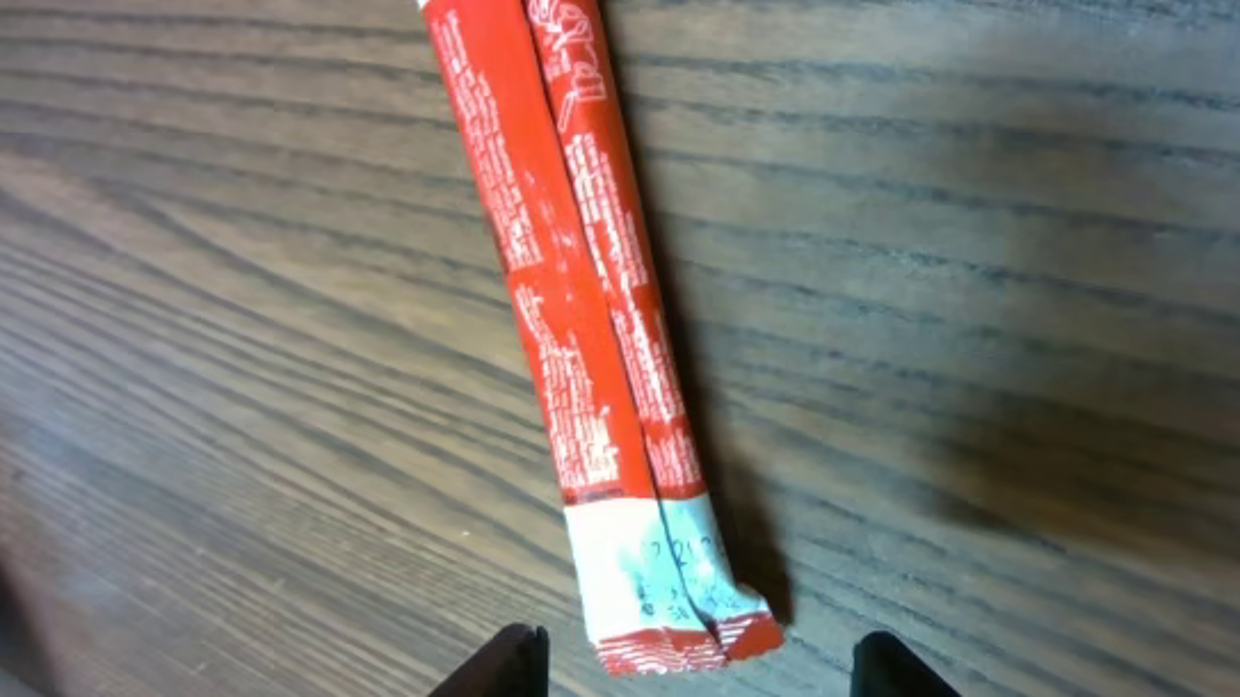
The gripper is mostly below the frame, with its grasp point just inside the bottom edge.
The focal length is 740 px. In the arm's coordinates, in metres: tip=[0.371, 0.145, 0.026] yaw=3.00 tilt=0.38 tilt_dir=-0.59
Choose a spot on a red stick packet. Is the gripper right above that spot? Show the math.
Red stick packet: pixel (674, 622)
Where the gripper would land: (772, 552)
Gap right in the image ≈ -0.014 m
Gap up in the image ≈ -0.009 m
Image right, in the arm's axes = (cos(yaw), sin(yaw)) = (cos(3.00), sin(3.00)) = (-0.990, 0.141)
Image up, in the arm's axes = (-sin(yaw), cos(yaw)) = (-0.141, -0.990)
Move = gap right × image right + gap up × image up = -0.014 × (-0.990, 0.141) + (-0.009) × (-0.141, -0.990) = (0.015, 0.007) m
Target = tip + move = (0.371, 0.145) + (0.015, 0.007) = (0.386, 0.152) m
Distance to move = √(0.015² + 0.007²) = 0.017 m
Lined up (within 0.02 m)? 0.017 < 0.02, so yes
